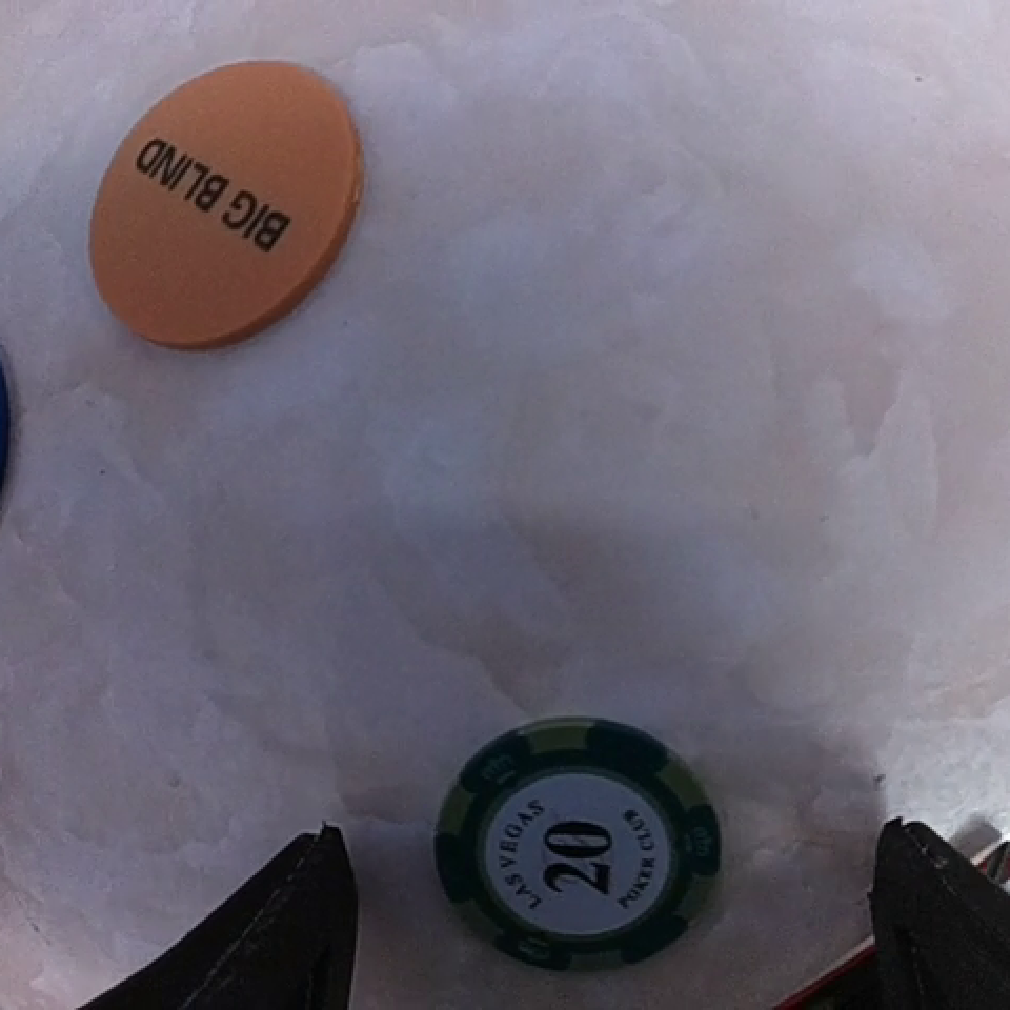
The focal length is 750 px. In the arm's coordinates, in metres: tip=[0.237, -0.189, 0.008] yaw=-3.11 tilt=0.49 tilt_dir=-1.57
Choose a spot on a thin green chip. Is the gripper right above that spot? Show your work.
Thin green chip: at (579, 836)
Spot straight below the gripper: (610, 871)
Gap right in the picture ~ -0.004 m
Gap up in the picture ~ 0.006 m
Picture right, in the arm's axes = (cos(yaw), sin(yaw)) = (cos(-3.11), sin(-3.11)) = (-1.000, -0.032)
Picture up, in the arm's axes = (-sin(yaw), cos(yaw)) = (0.032, -1.000)
Move = gap right * picture right + gap up * picture up = -0.004 * (-1.000, -0.032) + 0.006 * (0.032, -1.000) = (0.004, -0.006) m
Goal = tip + move = (0.237, -0.189) + (0.004, -0.006) = (0.241, -0.195) m
Distance to move = sqrt(0.004**2 + (-0.006)**2) = 0.007 m
Lined up (within 0.02 m)? 0.007 < 0.02, so yes
